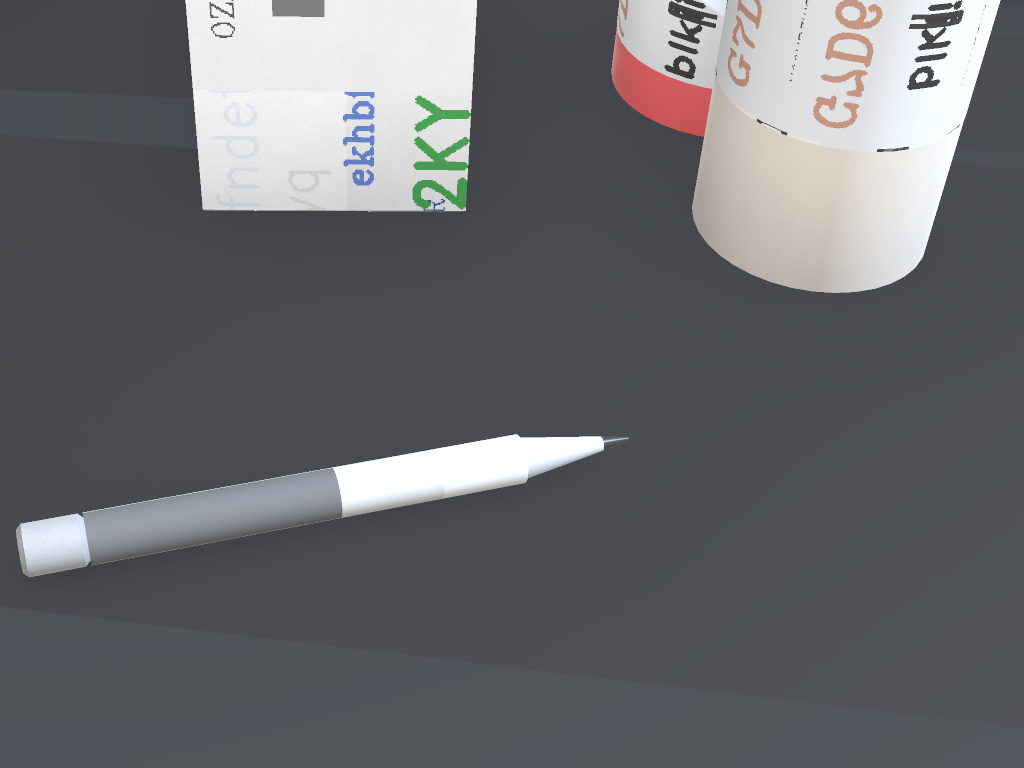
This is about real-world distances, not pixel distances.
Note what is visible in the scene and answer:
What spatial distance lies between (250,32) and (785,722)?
0.629ft

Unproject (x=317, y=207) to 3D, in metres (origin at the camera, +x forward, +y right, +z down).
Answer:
(0.377, -0.048, -0.044)

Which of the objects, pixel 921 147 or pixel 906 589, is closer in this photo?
pixel 906 589

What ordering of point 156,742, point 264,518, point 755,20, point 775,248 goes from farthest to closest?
point 775,248 → point 755,20 → point 264,518 → point 156,742

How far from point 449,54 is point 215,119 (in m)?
0.057

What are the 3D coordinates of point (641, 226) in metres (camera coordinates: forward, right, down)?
(0.383, 0.033, -0.040)

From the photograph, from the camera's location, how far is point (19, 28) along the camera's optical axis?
438 millimetres

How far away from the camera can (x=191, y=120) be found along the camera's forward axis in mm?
407

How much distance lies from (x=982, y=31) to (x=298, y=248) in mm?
164

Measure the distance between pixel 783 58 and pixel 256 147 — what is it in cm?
12.6

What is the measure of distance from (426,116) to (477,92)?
0.068 metres

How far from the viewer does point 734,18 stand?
34.5 cm

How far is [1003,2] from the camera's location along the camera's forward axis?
49.2cm

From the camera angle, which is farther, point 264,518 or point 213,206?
point 213,206

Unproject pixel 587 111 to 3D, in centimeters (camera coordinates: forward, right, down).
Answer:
(42.4, 2.1, -7.6)

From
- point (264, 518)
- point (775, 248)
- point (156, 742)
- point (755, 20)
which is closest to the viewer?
point (156, 742)

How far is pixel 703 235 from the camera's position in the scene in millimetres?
381

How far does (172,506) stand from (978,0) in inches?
7.77

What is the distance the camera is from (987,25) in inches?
13.13

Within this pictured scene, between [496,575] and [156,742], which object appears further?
[496,575]

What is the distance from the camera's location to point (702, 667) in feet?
0.913

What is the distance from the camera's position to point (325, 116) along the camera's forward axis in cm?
36.0

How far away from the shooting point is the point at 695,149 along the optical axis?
412 mm
